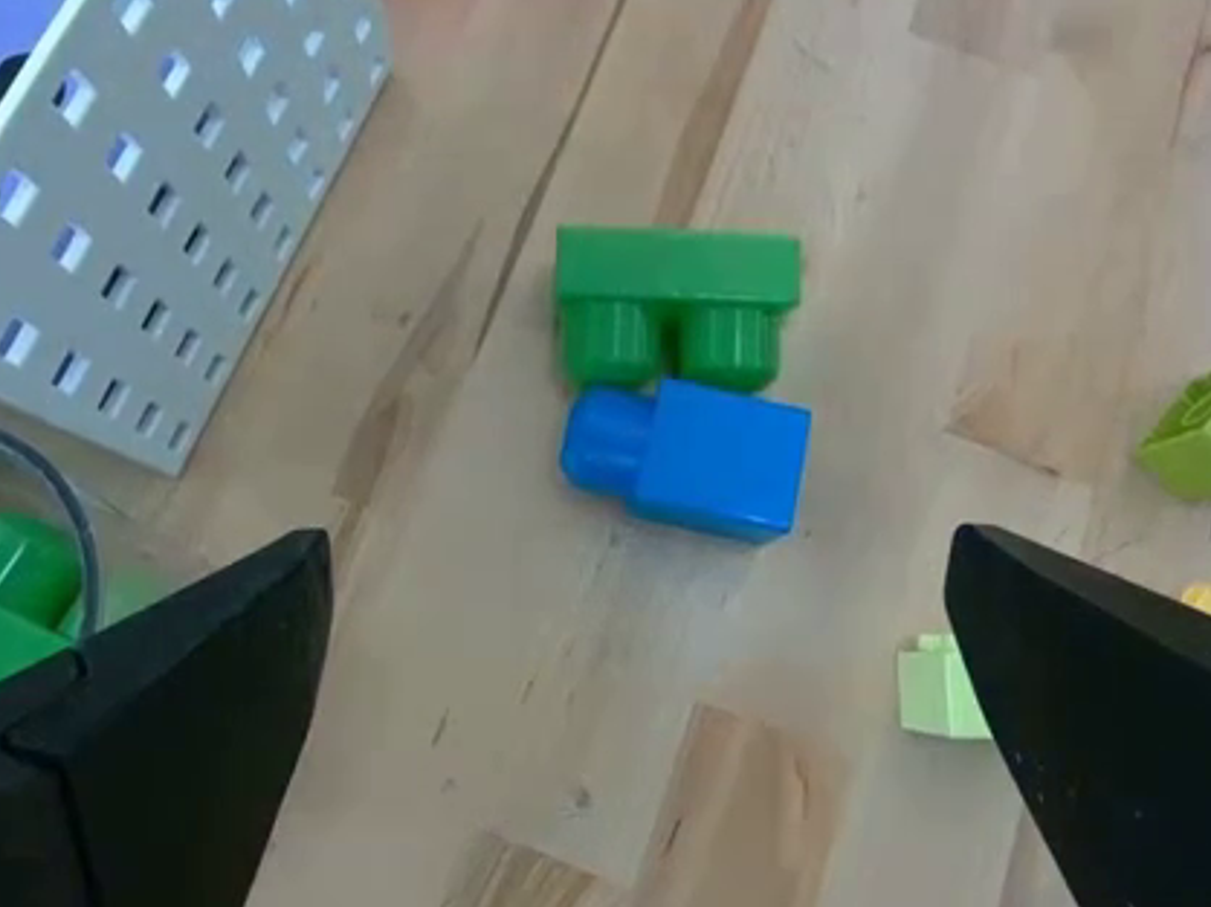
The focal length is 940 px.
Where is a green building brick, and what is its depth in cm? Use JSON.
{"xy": [676, 294], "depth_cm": 23.9}
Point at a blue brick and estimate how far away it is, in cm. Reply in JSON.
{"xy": [693, 450], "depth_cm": 23.0}
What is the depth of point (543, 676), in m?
0.245
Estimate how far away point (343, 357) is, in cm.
26.6
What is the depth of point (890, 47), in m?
0.296
